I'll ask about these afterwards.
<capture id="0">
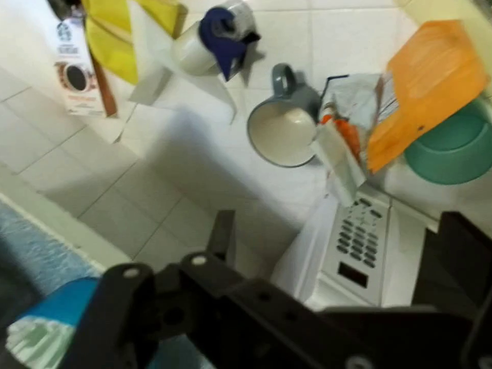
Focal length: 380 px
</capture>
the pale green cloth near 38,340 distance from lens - 0.311 m
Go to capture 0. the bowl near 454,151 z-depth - 0.428 m
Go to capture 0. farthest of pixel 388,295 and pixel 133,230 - pixel 133,230
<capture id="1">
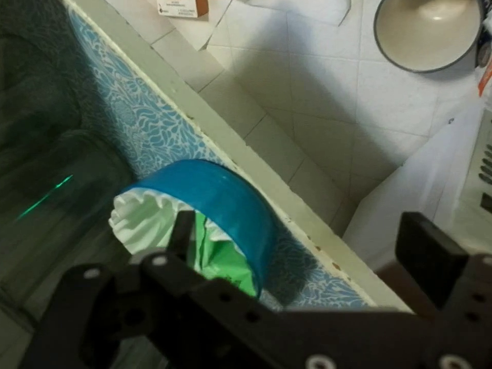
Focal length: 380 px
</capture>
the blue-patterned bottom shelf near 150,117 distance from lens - 0.260 m
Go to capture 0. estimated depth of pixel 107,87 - 0.659 m
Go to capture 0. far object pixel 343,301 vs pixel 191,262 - pixel 343,301
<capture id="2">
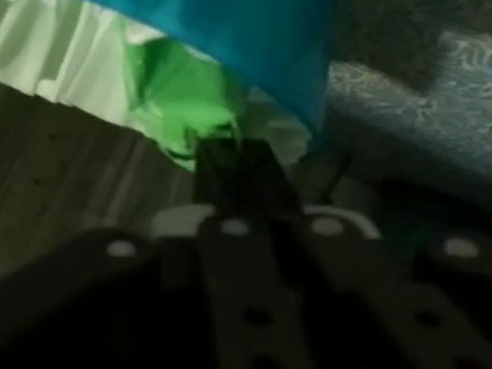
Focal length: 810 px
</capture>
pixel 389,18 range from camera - 0.239 m
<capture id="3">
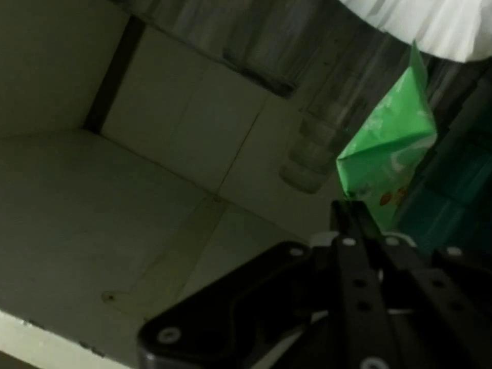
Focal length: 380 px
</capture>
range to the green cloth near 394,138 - 0.150 m
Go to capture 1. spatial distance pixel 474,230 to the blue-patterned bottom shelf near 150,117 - 0.285 m
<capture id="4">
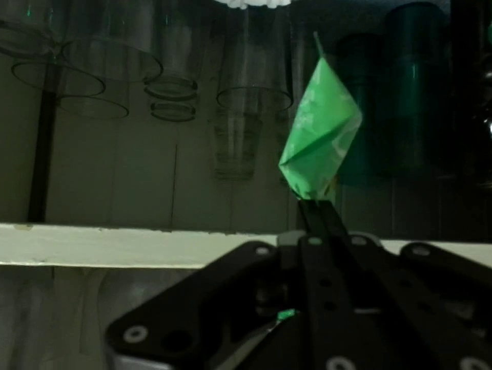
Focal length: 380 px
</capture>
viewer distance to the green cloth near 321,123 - 0.160 m
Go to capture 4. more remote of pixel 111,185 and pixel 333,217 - pixel 111,185
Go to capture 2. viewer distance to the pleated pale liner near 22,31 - 0.210 m
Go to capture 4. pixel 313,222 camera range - 0.145 m
